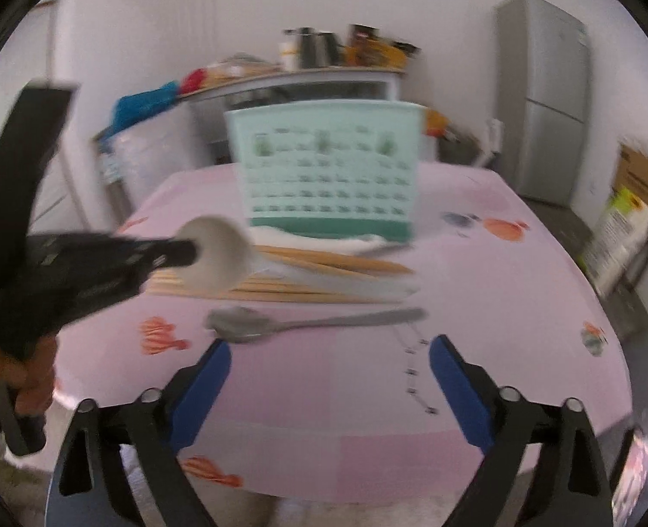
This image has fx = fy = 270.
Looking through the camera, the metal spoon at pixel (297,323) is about 195 mm away.
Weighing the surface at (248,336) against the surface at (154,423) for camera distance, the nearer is the surface at (154,423).
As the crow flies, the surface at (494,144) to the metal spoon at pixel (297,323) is 2317 mm.
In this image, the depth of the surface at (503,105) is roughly 1469 mm.
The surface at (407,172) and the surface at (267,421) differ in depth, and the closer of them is the surface at (267,421).
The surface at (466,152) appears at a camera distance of 1738 mm.
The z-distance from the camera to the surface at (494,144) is 1696 mm.
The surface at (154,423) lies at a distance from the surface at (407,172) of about 260 mm.
